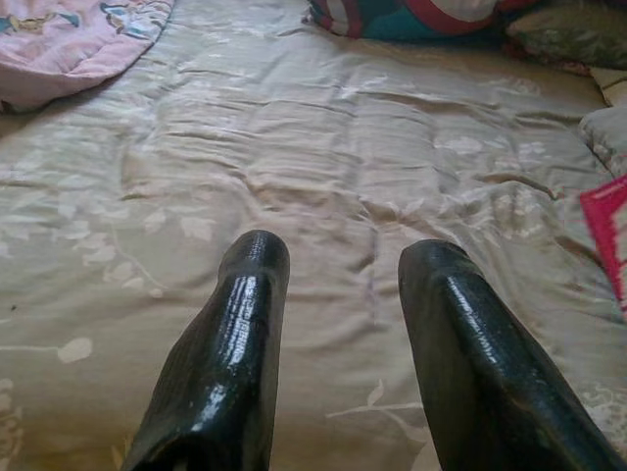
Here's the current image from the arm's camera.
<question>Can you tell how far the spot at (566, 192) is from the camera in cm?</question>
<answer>In camera coordinates, the spot at (566, 192) has a depth of 57.1 cm.</answer>
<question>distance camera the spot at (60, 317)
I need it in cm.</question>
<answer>From the lens, the spot at (60, 317) is about 30.3 cm away.</answer>
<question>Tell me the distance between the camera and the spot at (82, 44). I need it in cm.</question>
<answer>In this image, the depth of the spot at (82, 44) is roughly 61.4 cm.</answer>
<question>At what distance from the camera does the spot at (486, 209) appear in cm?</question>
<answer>The photo places the spot at (486, 209) at a depth of 48.9 cm.</answer>
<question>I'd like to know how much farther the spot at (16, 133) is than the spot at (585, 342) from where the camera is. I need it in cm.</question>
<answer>The additional distance from the camera to the spot at (16, 133), beyond the spot at (585, 342), is 9.7 cm.</answer>
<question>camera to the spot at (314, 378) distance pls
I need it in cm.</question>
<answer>The spot at (314, 378) is at a depth of 30.2 cm.</answer>
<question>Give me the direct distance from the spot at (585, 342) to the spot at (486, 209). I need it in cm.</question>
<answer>Taking depth into account, the spot at (585, 342) and the spot at (486, 209) are 18.8 cm apart.</answer>
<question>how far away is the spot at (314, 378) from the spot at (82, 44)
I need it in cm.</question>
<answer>In the real scene, the spot at (82, 44) and the spot at (314, 378) are separated by 63.0 cm, point to point.</answer>
